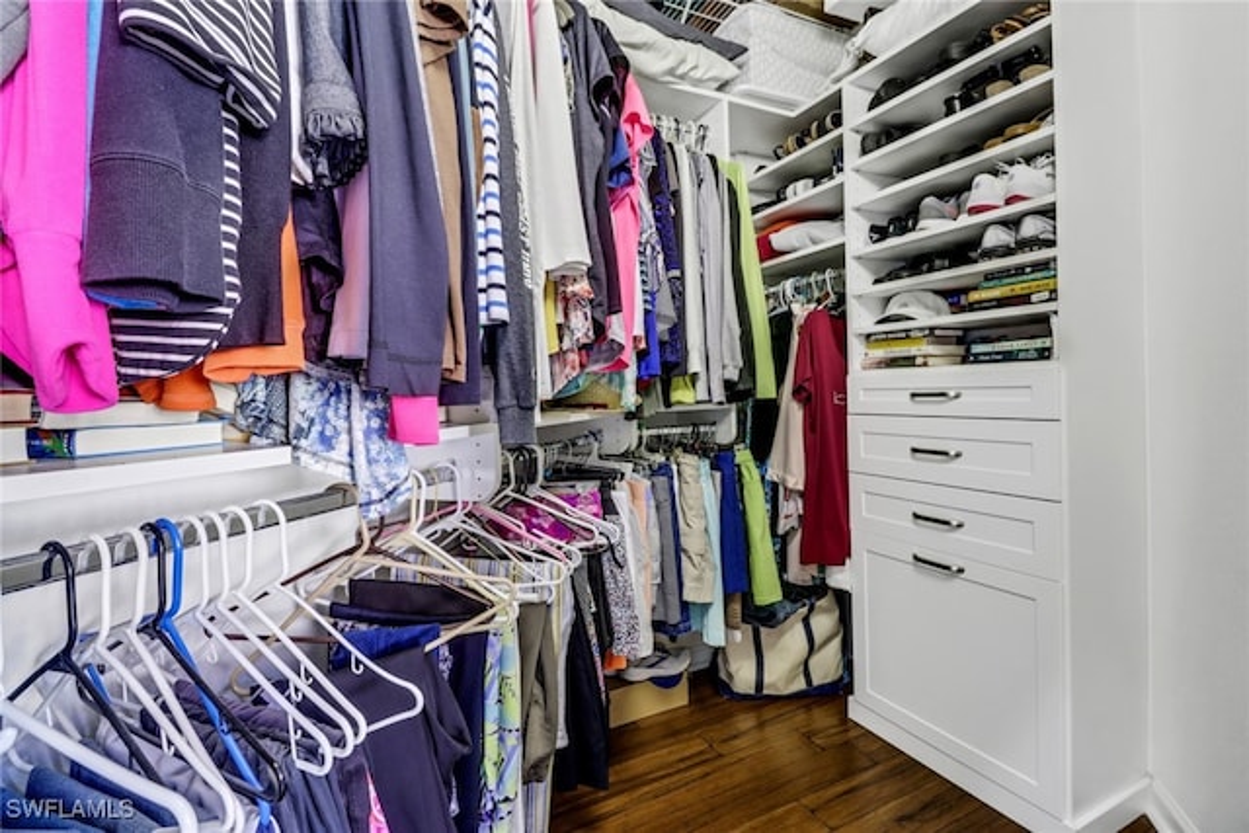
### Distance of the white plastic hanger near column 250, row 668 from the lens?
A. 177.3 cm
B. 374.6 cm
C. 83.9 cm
C. 83.9 cm

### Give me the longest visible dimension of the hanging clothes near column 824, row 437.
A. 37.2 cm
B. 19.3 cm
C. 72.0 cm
C. 72.0 cm

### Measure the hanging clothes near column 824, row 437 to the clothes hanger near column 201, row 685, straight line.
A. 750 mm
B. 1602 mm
B. 1602 mm

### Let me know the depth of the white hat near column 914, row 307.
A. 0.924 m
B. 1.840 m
B. 1.840 m

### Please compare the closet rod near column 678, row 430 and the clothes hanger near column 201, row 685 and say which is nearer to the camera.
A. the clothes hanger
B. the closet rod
A. the clothes hanger

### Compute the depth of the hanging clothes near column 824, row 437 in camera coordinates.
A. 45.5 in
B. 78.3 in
B. 78.3 in

